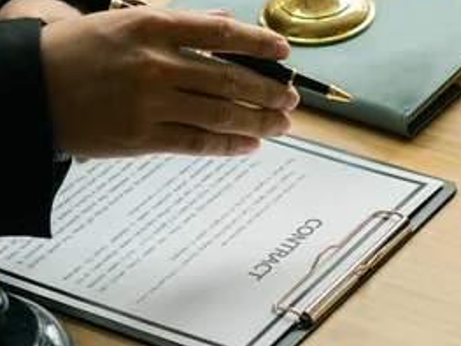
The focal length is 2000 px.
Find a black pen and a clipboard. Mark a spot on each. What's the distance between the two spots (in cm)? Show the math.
Black pen: pixel (258, 64), depth ≈ 114.6 cm
Clipboard: pixel (290, 294), depth ≈ 110.2 cm
Offset in the image plane ≈ 13.1 cm
Depth offset = 114.6 − 110.2 = 4.4 cm
Straight-line distance = √(offset in the image plane² + depth offset²) = √(13.1² + 4.4²) = 13.8 cm
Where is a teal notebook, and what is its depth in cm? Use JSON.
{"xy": [386, 51], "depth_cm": 129.5}
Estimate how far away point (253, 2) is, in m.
1.350
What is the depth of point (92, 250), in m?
1.135
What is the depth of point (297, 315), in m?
1.090
